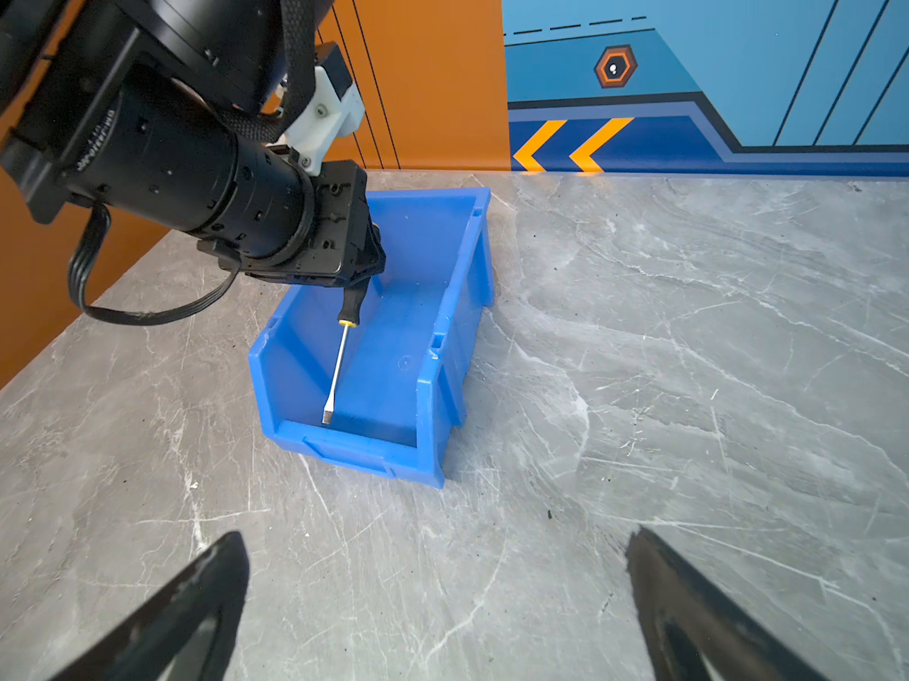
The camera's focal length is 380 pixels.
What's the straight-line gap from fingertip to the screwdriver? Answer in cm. Around 23.1 cm to the screwdriver.
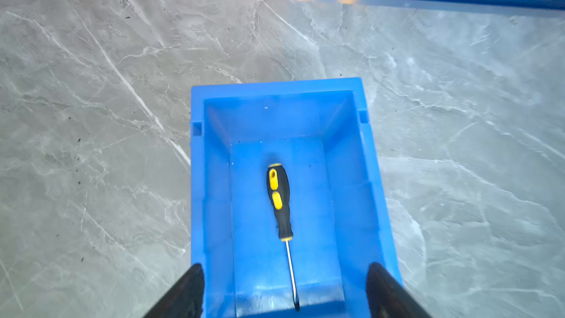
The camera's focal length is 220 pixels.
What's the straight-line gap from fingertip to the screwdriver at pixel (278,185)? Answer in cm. Around 16.0 cm to the screwdriver.
